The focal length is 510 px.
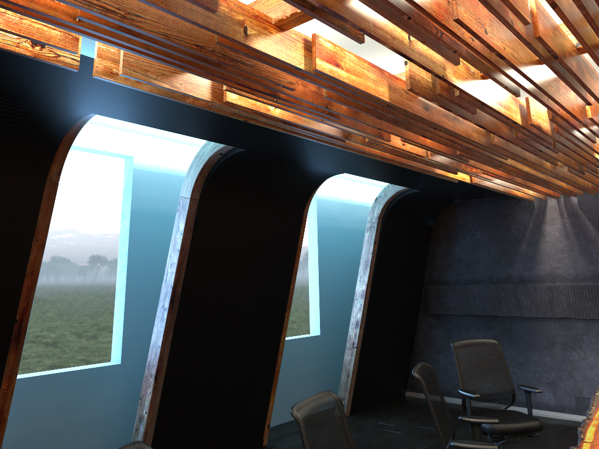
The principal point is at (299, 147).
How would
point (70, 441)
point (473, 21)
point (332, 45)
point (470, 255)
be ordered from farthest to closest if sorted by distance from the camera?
point (470, 255)
point (70, 441)
point (332, 45)
point (473, 21)

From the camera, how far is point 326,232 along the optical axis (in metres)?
8.34

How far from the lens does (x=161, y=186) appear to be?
20.1 ft

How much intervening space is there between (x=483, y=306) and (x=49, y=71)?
23.1ft

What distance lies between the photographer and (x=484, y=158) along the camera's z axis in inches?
187

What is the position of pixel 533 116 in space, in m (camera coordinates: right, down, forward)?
(1.68, -0.23, 3.69)

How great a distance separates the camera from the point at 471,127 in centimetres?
407

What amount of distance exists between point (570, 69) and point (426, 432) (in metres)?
5.40

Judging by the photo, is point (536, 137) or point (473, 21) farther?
point (536, 137)

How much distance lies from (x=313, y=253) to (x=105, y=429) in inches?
153

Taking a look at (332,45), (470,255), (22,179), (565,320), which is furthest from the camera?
(470,255)

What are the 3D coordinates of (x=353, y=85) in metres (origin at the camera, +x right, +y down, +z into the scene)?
(0.30, -0.35, 2.86)

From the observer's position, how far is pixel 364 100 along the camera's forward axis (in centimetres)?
320

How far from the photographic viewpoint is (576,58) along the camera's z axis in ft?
9.27

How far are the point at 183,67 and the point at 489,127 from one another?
2330mm

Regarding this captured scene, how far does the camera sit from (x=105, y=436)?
16.8ft

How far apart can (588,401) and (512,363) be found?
100cm

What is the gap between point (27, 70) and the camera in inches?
114

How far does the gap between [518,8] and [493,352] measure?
4.36 m

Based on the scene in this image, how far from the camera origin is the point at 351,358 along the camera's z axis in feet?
23.8

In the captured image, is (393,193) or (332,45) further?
(393,193)

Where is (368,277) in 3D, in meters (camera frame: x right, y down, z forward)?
(0.99, 1.86, 7.32)

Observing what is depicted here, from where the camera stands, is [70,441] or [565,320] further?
[565,320]
